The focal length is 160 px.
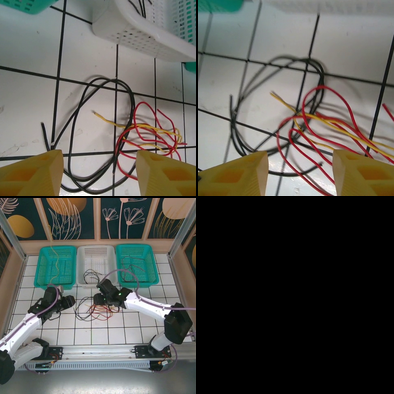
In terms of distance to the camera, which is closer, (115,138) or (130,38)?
(130,38)

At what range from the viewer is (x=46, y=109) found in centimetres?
20.4

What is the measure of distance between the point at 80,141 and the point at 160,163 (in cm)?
16.1

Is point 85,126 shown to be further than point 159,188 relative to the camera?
Yes

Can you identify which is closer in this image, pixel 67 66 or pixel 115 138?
pixel 67 66

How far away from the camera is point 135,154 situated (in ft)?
0.903

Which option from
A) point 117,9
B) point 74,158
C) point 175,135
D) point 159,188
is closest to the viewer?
point 159,188

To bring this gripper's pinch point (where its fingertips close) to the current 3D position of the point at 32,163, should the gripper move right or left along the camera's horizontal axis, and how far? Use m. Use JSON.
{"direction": "left", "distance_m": 0.031}

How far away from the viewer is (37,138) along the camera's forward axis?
19.4 cm

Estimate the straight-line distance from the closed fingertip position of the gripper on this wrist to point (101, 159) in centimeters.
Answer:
15.5

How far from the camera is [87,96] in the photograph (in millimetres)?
238

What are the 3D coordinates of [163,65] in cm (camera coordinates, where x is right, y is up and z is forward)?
(14.2, 7.1, 34.9)

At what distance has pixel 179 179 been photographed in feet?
0.237

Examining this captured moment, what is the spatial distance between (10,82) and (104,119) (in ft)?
0.445

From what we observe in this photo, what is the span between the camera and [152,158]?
0.079 metres

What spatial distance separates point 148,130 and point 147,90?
7.4 centimetres

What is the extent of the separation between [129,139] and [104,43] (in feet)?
0.545

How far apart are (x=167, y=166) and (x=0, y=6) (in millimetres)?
232

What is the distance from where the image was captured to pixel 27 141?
7.37 inches

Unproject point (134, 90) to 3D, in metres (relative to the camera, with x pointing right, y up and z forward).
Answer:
(0.065, 0.014, 0.291)

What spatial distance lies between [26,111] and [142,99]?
0.662ft

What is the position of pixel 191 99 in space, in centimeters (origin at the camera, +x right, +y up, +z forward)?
(22.7, -0.3, 39.3)

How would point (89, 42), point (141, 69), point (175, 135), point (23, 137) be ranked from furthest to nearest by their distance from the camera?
point (175, 135) → point (141, 69) → point (89, 42) → point (23, 137)

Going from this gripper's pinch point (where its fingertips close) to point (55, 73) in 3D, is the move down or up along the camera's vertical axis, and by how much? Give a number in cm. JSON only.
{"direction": "up", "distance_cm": 6.8}

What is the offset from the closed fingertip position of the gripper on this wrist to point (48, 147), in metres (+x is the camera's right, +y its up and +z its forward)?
(-0.062, -0.026, 0.104)

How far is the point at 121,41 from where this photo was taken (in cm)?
25.6

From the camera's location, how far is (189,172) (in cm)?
6.7
